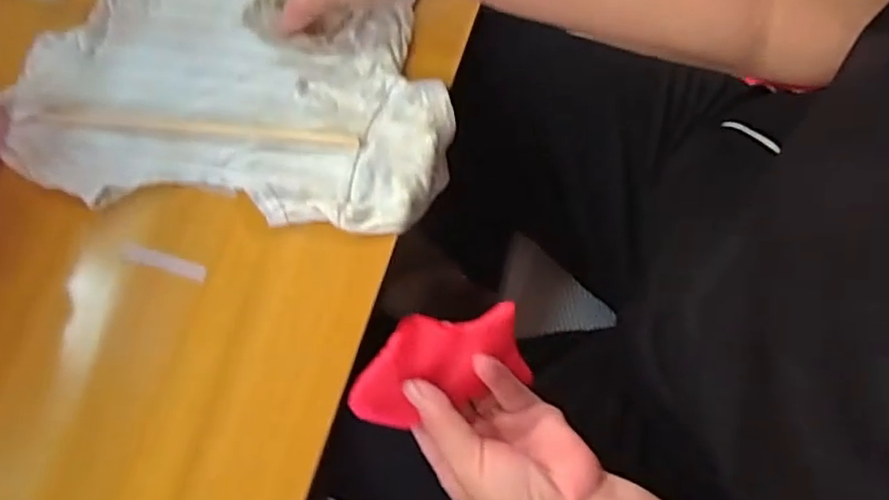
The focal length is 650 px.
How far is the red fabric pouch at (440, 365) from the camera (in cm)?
37.4
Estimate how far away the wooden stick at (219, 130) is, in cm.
45.3
